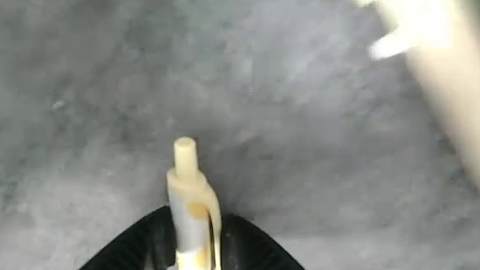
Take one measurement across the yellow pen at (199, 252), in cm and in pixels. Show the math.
Actual span ≈ 1.4 cm
Edges: (176, 255), (220, 250)
Apparent span = √((220 − 176)² + (255 − 250)²) = 44 px
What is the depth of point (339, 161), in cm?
10.2
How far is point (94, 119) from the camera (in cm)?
10.4
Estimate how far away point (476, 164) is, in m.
0.098
